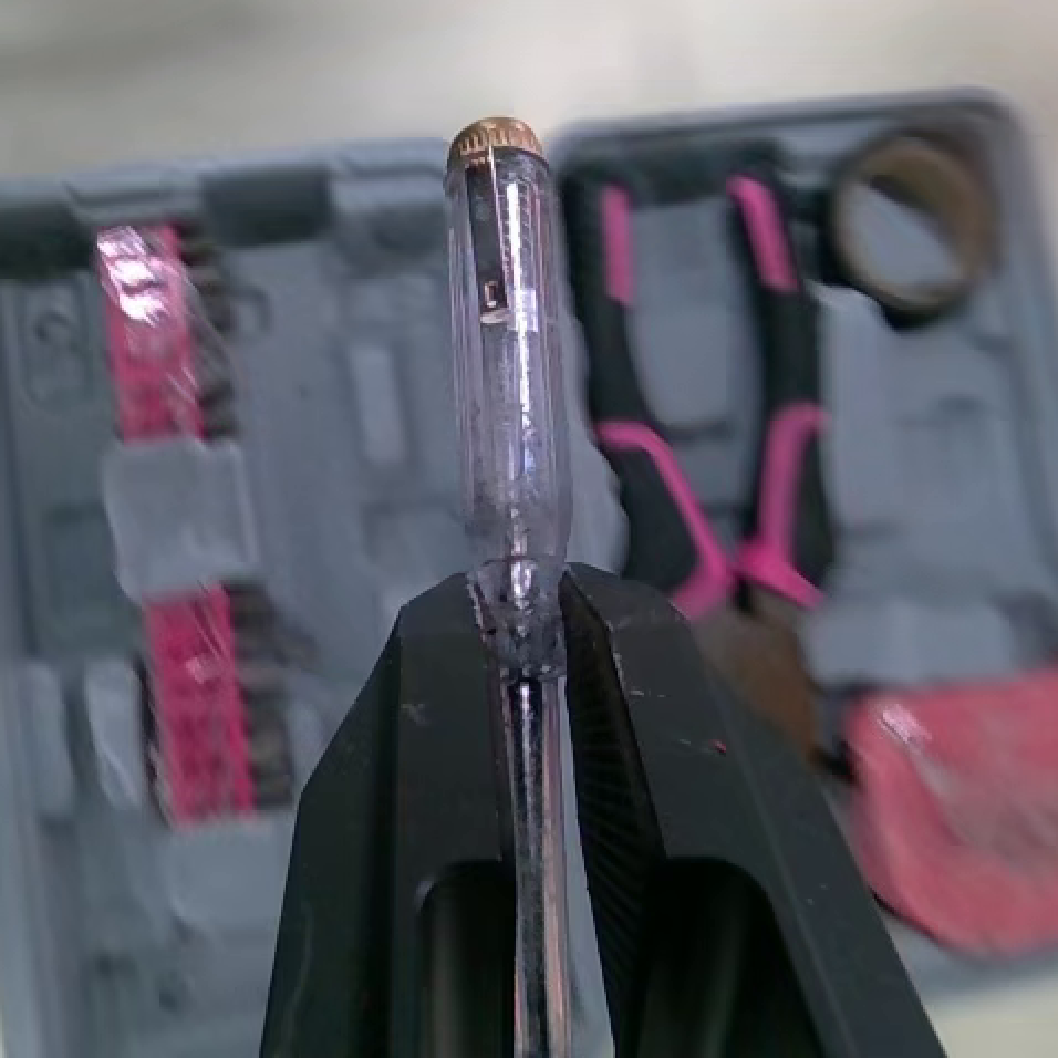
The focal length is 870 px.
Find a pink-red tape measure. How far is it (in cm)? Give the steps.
Position in the image: (986, 826)
Edge pixels: (968, 681), (1004, 954)
Apparent size = sqrt((1004 - 968)^2 + (954 - 681)^2) = 275 px
Real size ≈ 5.7 cm
Depth = focal length * real size / apparent size = 870 * 5.7 / 275 = 18.0 cm
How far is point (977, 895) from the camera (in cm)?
18.1
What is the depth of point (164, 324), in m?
0.180
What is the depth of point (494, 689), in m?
0.074
